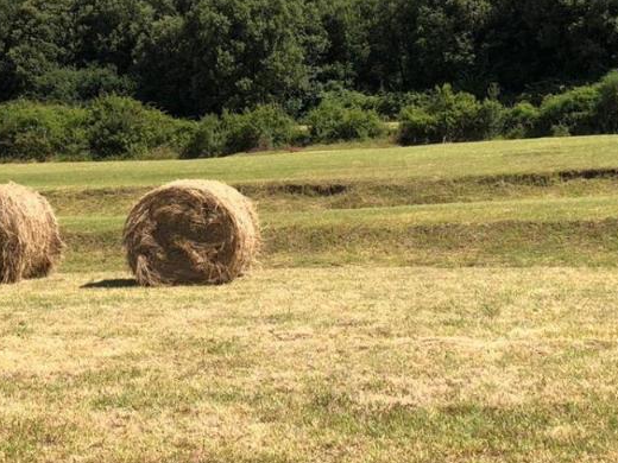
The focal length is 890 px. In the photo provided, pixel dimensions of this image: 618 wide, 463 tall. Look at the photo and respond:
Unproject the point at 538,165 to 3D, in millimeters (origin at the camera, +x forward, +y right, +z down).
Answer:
(24878, 6560, -1886)

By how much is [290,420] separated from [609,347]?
3344mm

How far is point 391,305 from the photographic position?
10893 mm

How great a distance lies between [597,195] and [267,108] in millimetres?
32126

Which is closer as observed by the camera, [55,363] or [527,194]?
[55,363]

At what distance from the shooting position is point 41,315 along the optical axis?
36.5ft

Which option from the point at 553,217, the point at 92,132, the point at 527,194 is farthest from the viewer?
the point at 92,132

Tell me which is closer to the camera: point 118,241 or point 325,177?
point 118,241

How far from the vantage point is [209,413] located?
21.1 ft

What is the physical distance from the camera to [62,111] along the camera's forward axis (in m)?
55.9

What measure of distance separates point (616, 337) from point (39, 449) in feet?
17.2

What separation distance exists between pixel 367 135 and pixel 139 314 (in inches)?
1512

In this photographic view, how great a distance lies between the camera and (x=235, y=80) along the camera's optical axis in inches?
2638

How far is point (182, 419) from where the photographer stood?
6.34m

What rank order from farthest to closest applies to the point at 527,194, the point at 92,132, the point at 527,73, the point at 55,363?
the point at 527,73 > the point at 92,132 > the point at 527,194 > the point at 55,363

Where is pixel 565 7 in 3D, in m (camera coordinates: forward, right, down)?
(58.43, 17.33, -15.16)

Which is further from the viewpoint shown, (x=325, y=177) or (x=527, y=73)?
(x=527, y=73)

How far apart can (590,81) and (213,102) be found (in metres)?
28.4

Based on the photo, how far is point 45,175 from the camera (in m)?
34.1

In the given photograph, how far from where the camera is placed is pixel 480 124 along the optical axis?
45.2 meters

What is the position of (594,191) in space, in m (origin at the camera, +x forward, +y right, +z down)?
(22.03, 7.23, -1.01)

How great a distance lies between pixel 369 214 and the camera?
65.8 ft

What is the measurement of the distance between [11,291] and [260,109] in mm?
37405
